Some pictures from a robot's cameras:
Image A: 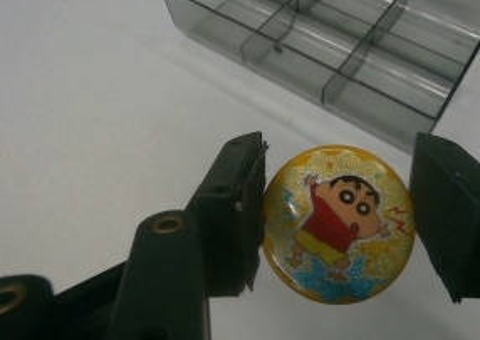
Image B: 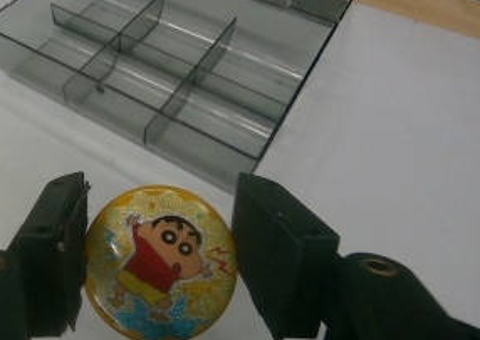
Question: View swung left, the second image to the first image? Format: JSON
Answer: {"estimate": "yes"}

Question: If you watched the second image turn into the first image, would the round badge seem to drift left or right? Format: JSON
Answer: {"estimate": "right"}

